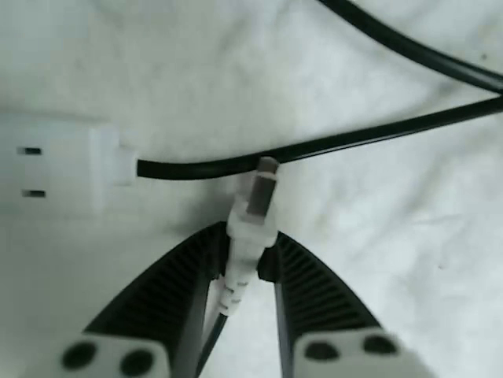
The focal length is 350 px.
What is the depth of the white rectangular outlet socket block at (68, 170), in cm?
12.1
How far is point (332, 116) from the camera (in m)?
0.114
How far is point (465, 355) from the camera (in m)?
0.133
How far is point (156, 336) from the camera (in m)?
0.082
